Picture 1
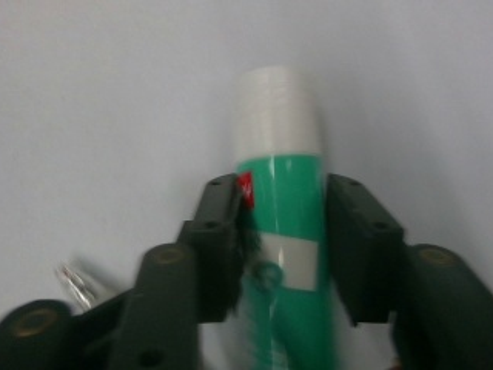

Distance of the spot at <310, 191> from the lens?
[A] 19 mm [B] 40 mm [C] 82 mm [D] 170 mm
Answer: C
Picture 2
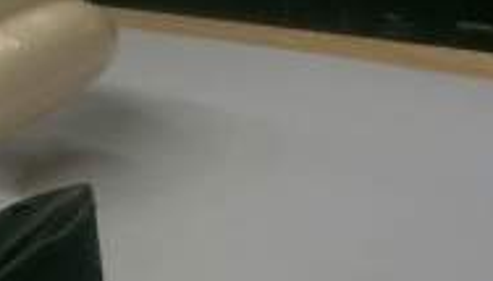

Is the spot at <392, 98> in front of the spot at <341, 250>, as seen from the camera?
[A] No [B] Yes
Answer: A
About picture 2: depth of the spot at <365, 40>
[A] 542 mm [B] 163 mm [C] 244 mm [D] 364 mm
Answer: A
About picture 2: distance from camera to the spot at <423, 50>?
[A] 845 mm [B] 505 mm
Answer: B
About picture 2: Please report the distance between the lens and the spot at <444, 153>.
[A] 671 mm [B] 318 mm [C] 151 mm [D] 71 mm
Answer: B
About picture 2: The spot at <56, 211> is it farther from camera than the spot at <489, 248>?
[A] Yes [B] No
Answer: B
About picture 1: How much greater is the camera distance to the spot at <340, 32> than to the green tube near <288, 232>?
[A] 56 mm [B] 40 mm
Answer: B
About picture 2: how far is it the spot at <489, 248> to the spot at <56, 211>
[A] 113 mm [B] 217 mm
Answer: B
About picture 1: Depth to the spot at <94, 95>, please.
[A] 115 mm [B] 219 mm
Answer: A
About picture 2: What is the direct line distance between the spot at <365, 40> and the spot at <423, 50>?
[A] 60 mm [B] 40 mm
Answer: A
